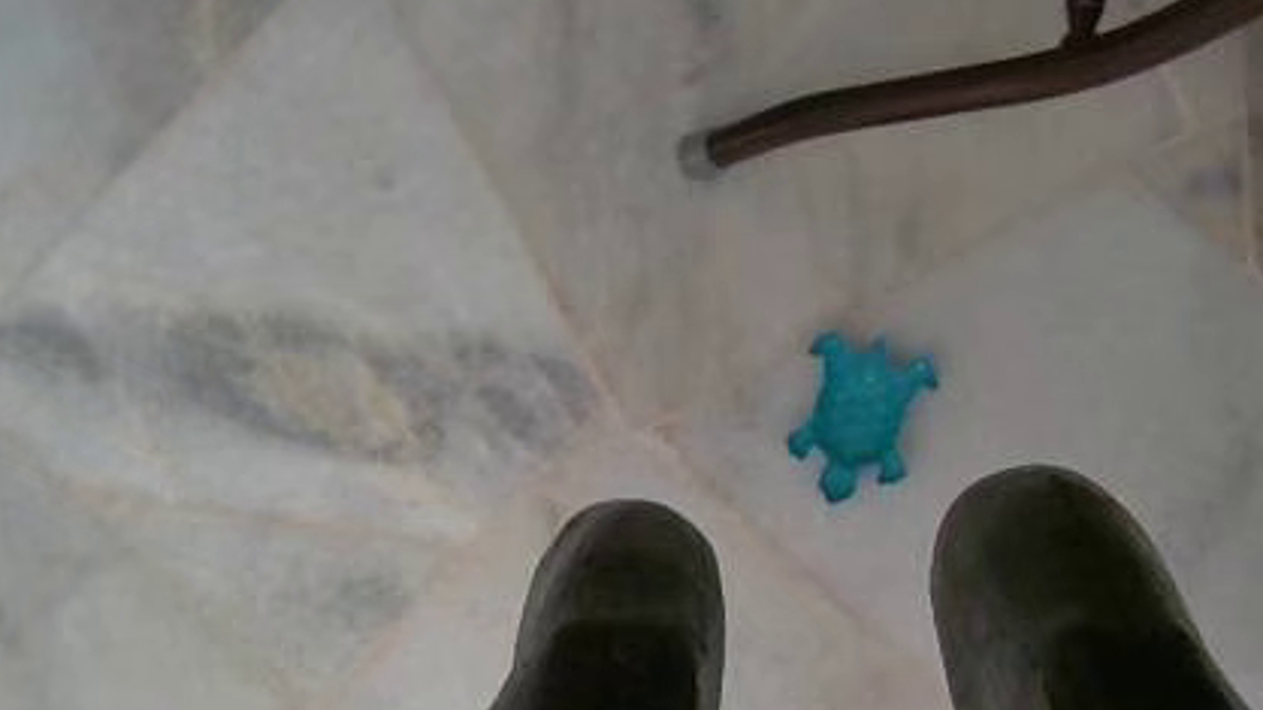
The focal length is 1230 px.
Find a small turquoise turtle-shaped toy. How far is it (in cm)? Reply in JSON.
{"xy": [859, 409], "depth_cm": 63.1}
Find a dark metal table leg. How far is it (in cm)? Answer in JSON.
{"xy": [1134, 28], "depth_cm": 54.9}
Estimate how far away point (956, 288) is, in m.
0.634
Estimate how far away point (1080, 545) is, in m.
0.087
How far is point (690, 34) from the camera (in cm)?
66.3
